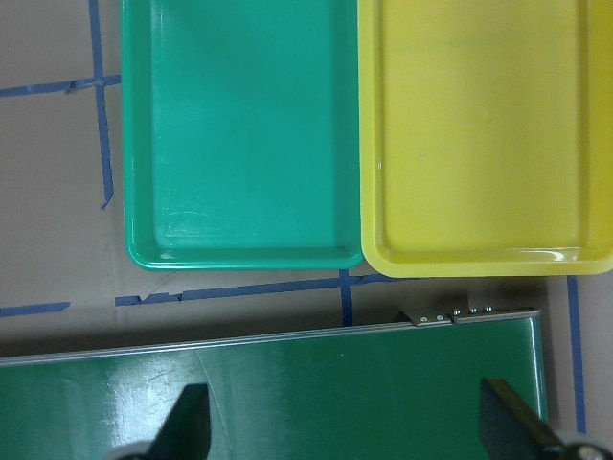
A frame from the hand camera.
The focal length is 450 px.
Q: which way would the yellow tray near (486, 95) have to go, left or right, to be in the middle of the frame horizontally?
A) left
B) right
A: A) left
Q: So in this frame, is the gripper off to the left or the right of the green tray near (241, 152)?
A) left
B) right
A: B) right
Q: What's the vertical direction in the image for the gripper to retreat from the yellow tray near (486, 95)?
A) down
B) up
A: A) down
